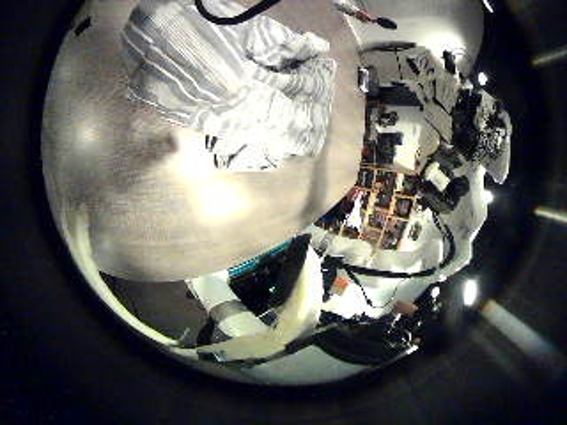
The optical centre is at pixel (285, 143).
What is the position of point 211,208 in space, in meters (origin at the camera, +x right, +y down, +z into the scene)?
(-0.121, 0.106, 0.189)

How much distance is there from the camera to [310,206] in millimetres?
426

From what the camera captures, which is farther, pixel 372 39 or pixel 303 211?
pixel 372 39

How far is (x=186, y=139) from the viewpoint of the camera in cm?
15.9

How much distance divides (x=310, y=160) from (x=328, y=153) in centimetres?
12.2

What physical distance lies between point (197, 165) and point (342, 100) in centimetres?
59.9

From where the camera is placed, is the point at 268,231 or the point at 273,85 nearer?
the point at 273,85

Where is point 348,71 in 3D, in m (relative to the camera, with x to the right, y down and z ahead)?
(0.336, -0.386, 0.625)

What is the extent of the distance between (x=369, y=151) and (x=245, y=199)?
263.2 centimetres

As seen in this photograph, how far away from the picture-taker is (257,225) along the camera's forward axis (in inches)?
10.35

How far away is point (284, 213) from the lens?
1.067 feet

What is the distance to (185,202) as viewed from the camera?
6.19 inches

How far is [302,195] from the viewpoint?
0.379 metres

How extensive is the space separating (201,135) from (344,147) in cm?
60.5

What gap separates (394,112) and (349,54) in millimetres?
1950

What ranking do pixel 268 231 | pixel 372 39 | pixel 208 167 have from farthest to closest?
pixel 372 39 → pixel 268 231 → pixel 208 167

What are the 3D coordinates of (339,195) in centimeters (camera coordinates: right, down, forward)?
(27.9, 27.2, 64.2)

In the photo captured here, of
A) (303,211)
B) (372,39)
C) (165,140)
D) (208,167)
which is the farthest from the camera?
(372,39)

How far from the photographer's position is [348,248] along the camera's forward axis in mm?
398

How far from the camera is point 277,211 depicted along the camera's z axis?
305mm

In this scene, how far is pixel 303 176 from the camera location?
0.374 m

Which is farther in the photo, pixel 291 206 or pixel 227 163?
pixel 291 206

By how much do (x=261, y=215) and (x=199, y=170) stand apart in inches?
6.57
